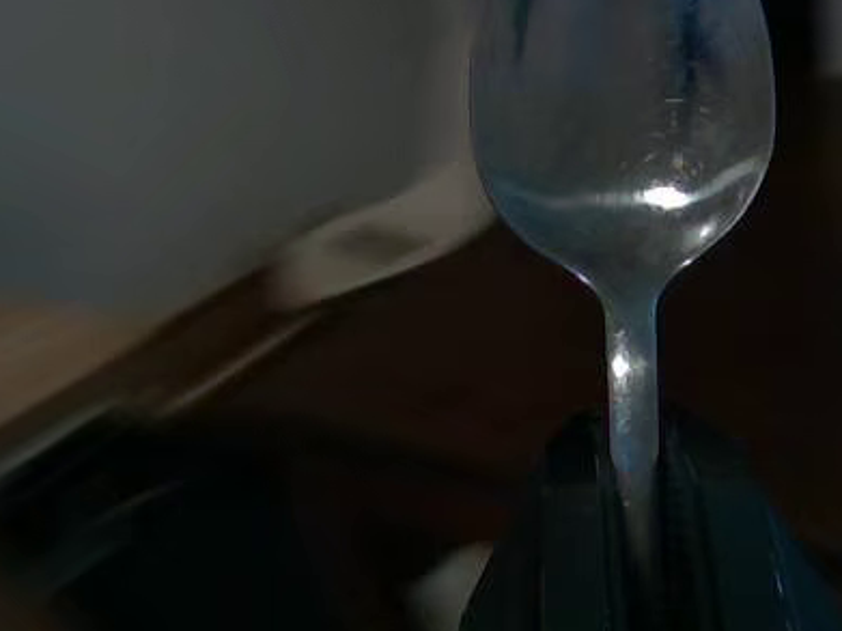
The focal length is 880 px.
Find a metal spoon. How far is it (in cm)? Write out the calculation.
Position in the image: (627, 100)
Endpoints: (485, 193), (756, 193)
Size in pixels = 756 − 485 = 271 px
Physical size ≈ 3.7 cm
Distance = focal length × physical size ÷ size in pixels = 880 × 3.7 ÷ 271 = 12.0 cm
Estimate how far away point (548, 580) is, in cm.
7.5
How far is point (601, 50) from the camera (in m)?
0.114
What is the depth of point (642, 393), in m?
0.101
